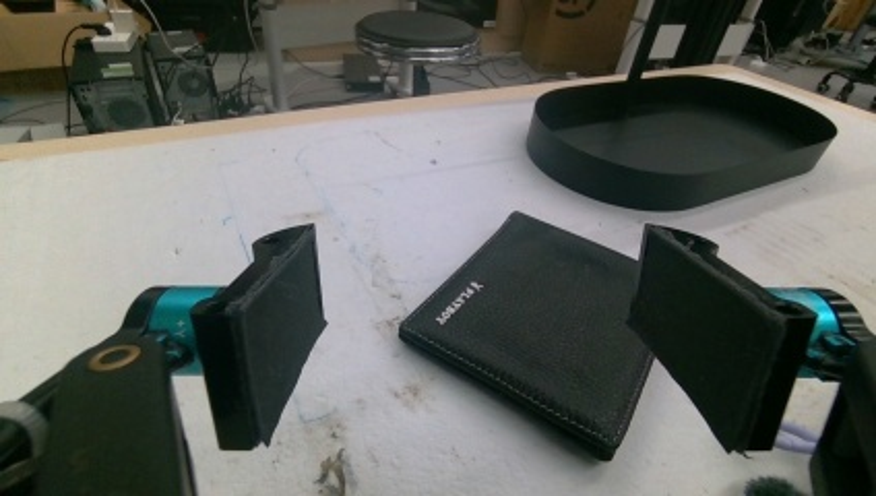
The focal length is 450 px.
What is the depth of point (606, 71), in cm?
254.1
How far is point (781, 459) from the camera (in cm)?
17.6
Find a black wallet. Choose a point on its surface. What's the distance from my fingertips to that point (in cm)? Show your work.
Where the fingertips would meet: pixel (476, 277), depth ≈ 11.4 cm
Black wallet: pixel (521, 321), depth ≈ 20.3 cm
Ahead = object depth − fingertip depth = 20.3 − 11.4 = 8.9 cm
Right of the fingertips ≈ 2.8 cm
Down from the fingertips ≈ 2.6 cm
Distance = √(ahead² + right² + down²) = √(8.9² + 2.8² + 2.6²) = 9.7 cm
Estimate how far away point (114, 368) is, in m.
0.059
